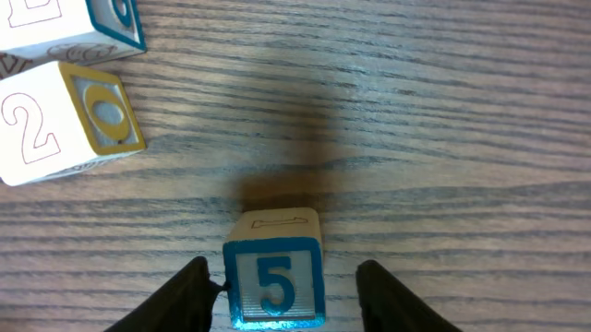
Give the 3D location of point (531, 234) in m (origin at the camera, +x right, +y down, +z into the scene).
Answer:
(0.094, 0.028, 0.117)

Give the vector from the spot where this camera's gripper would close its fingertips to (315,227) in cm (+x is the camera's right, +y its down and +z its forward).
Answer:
(0.7, -1.5, 0.0)

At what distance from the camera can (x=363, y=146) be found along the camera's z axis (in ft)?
0.376

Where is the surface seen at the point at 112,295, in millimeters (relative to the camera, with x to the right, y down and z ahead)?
(-77, 56, 127)

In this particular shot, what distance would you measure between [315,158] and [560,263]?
0.348 ft

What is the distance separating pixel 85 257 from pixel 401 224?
0.131 meters

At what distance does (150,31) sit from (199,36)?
0.019 meters

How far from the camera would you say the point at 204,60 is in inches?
4.42

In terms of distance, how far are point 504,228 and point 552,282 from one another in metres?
0.031

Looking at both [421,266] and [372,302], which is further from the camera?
[421,266]

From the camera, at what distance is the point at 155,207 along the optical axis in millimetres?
121

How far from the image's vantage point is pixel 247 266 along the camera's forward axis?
0.085 m

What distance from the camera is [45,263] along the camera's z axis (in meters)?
0.126

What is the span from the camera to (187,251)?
123 mm

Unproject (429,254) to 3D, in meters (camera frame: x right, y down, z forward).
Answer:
(0.055, 0.036, 0.119)

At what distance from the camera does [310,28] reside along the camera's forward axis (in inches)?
4.31

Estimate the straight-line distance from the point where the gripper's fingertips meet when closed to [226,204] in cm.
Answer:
4.1

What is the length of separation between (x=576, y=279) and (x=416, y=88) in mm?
100

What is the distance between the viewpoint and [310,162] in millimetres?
116

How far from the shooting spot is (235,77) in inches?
4.44

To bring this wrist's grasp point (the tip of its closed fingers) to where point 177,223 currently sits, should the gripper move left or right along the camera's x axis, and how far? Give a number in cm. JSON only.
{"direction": "left", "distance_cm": 4.7}

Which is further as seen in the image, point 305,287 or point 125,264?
point 125,264

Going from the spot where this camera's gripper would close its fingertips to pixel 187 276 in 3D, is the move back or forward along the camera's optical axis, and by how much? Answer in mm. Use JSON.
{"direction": "back", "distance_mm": 17}

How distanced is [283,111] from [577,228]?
0.405 ft
